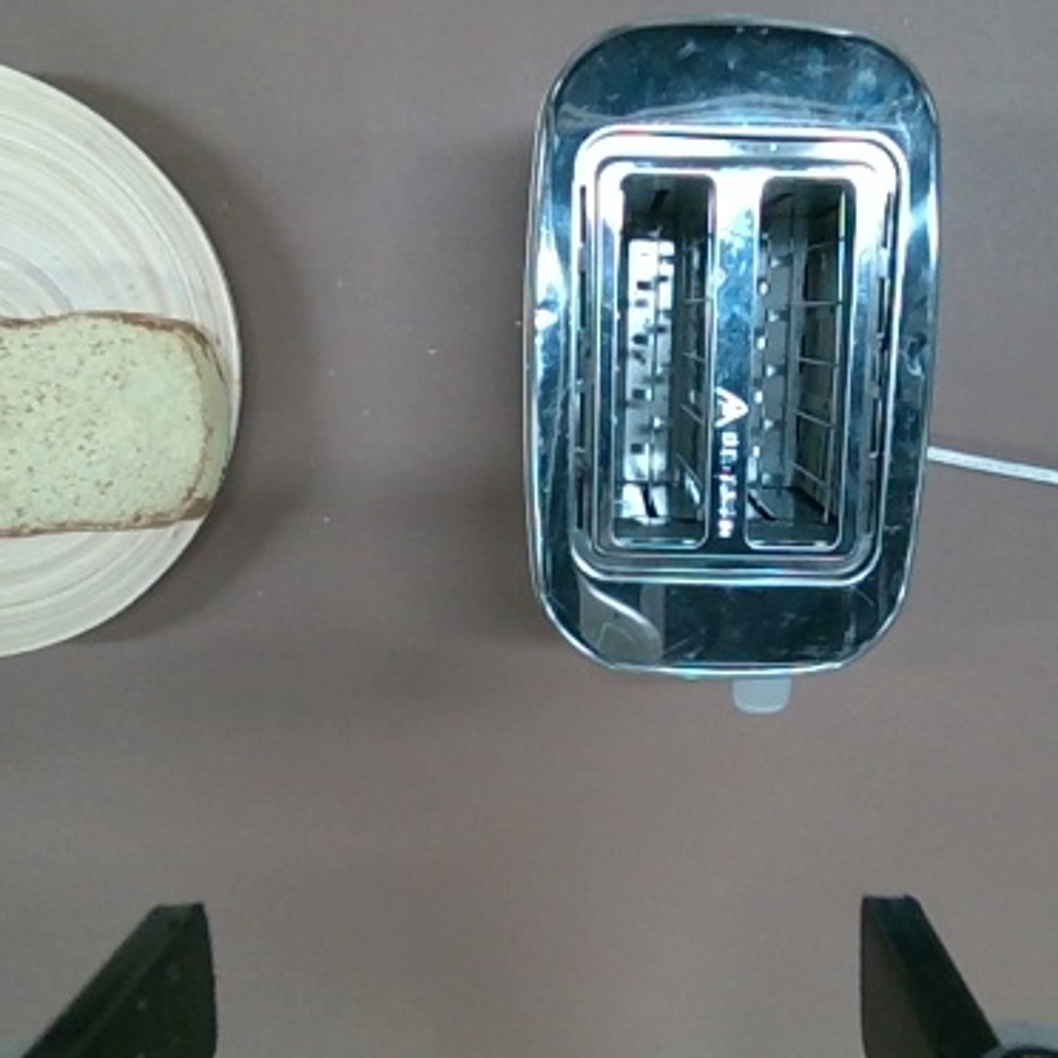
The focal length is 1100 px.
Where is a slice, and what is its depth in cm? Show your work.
Position in the image: (95, 416)
Opposite edges: (84, 313), (99, 526)
Size in pixels = sqrt((99 - 84)^2 + (526 - 313)^2) = 214 px
Actual size ≈ 11.0 cm
Distance = focal length * actual size / size in pixels = 1100 * 11.0 / 214 = 56.5 cm
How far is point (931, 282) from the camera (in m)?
0.416
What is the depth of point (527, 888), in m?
0.646
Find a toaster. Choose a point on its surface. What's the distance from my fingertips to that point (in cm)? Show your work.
Where the fingertips would meet: pixel (537, 920), depth ≈ 16.4 cm
Toaster: pixel (732, 231), depth ≈ 40.9 cm
Forward = object depth - fingertip depth = 40.9 - 16.4 = 24.5 cm
Right of the fingertips ≈ 5.6 cm
Down from the fingertips ≈ -16.7 cm
Total distance = sqrt(forward^2 + right^2 + down^2) = sqrt(24.5^2 + 5.6^2 + (-16.7)^2) = 30.2 cm
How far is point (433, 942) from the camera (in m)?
0.651
